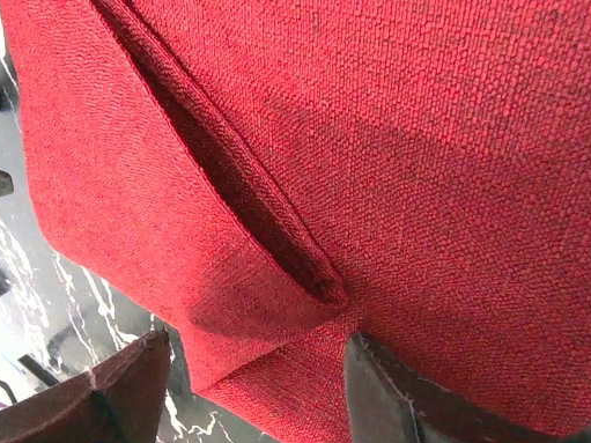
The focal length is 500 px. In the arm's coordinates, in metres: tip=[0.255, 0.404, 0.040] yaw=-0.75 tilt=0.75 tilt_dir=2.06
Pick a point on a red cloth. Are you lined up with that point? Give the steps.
Red cloth: at (453, 176)
Going straight down, the gripper lands at: (258, 338)
Error right in the picture ≈ 0.042 m
Error up in the picture ≈ 0.060 m
Picture right, in the arm's axes = (cos(yaw), sin(yaw)) = (cos(-0.75), sin(-0.75)) = (0.732, -0.682)
Picture up, in the arm's axes = (-sin(yaw), cos(yaw)) = (0.682, 0.732)
Move = error right * picture right + error up * picture up = 0.042 * (0.732, -0.682) + 0.060 * (0.682, 0.732) = (0.072, 0.015) m
Goal = tip + move = (0.255, 0.404) + (0.072, 0.015) = (0.327, 0.419) m
Distance to move = sqrt(0.072^2 + 0.015^2) = 0.074 m
Lined up (within 0.02 m)? 0.074 >= 0.02, so no
